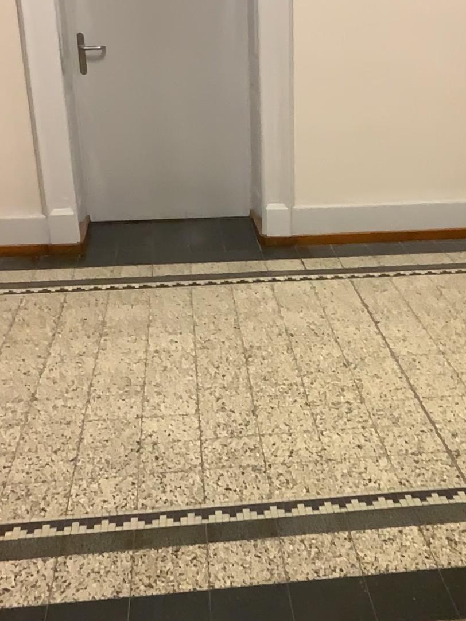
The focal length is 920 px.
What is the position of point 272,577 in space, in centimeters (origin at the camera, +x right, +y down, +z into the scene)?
(10, 70, 236)

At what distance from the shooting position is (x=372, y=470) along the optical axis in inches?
112

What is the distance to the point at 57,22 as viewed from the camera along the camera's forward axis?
493 cm

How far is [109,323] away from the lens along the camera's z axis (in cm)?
412

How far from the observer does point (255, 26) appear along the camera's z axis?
4.91 meters

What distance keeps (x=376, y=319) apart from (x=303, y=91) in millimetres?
1523

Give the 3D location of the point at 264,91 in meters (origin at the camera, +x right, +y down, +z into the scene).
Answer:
(0.17, -1.16, 4.91)

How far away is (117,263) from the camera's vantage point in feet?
16.2

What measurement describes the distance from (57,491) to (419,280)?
240 cm

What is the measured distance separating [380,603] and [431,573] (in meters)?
0.19

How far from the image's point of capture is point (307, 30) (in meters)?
4.88

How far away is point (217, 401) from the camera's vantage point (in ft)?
11.0

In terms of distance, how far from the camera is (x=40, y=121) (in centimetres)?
491

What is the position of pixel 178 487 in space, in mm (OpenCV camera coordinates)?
(-167, 541, 2801)

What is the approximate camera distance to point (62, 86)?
194 inches
